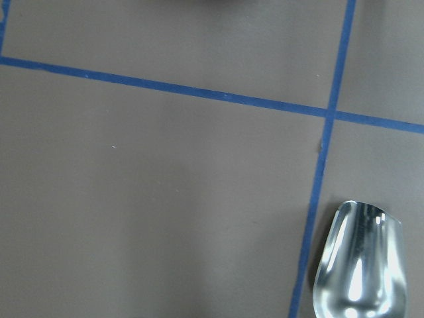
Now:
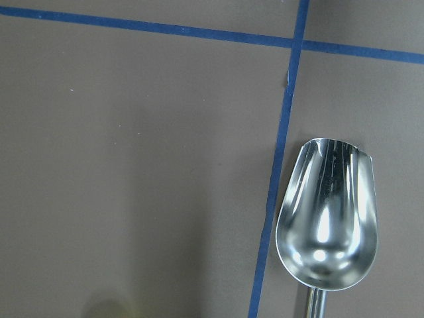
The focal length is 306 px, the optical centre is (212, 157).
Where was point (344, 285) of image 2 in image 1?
out of view
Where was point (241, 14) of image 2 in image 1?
[280, 85]
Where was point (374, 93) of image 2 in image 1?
[400, 162]
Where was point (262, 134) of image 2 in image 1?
[297, 194]
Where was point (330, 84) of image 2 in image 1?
[360, 151]
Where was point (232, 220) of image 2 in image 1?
[266, 276]
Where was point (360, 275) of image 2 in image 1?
out of view
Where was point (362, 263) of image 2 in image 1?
out of view
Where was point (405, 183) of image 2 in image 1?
out of view
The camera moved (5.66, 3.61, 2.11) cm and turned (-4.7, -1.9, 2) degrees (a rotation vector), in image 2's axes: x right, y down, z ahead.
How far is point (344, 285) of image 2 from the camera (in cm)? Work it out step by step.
In image 1: out of view, so can't triangulate
Estimated depth ≈ 29.2 cm
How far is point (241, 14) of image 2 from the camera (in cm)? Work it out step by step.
In image 1: (280, 85)
Lens distortion: small
With the camera's turn undone = (280, 85) rotated by (4.7, 1.9, -2) degrees = (289, 55)
Disparity in x = 289 − 241 = 48 px
Pixels from centre = 289 − 212 = 77 px
Depth = (focal length × move right − pixels from centre × move ahead) / disparity = (306 × 5.66 − 77 × 2.11) / 48 = (1731.96 − 162.47) / 48 = 1569.49 / 48 = 32.7 cm
